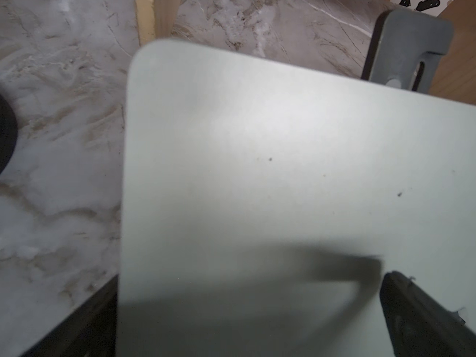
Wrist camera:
Along its own axes, the gripper should go toward the black folding stand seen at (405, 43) by 52 mm right and 79 mm up.
The black folding stand lies ahead of the gripper tips, along the gripper axis, by 33 mm.
